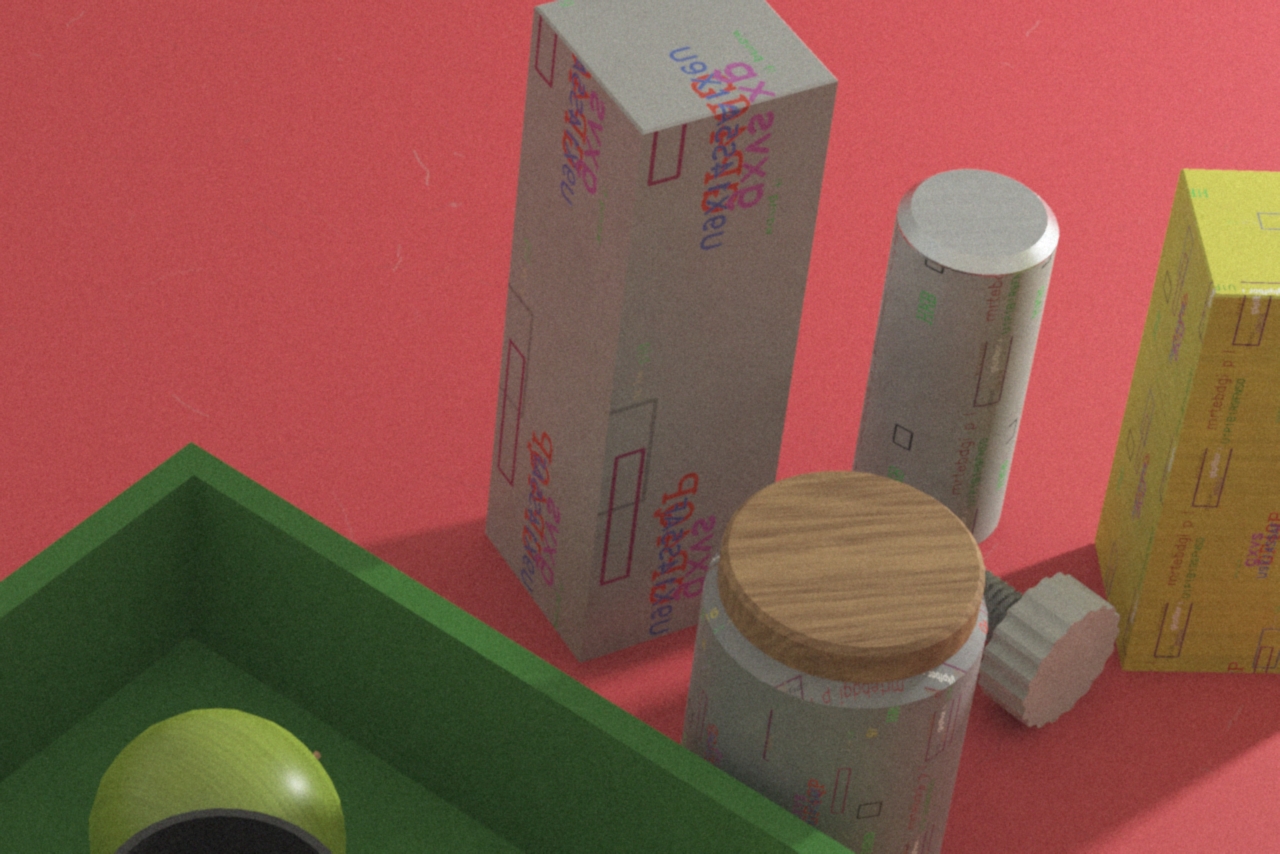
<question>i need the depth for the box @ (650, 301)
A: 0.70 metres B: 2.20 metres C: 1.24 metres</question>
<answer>C</answer>
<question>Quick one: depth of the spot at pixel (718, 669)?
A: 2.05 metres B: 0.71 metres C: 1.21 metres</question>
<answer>C</answer>
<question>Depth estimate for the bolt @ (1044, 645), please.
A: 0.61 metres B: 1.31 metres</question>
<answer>B</answer>
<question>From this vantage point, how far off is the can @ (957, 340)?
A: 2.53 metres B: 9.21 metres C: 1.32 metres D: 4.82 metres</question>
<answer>C</answer>
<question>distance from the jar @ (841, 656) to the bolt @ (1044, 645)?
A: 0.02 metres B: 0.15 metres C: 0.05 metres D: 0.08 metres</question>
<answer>B</answer>
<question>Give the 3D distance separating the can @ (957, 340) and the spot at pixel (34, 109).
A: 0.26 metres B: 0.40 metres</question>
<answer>B</answer>
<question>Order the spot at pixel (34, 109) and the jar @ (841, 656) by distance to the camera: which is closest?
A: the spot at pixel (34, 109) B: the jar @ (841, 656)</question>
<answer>B</answer>
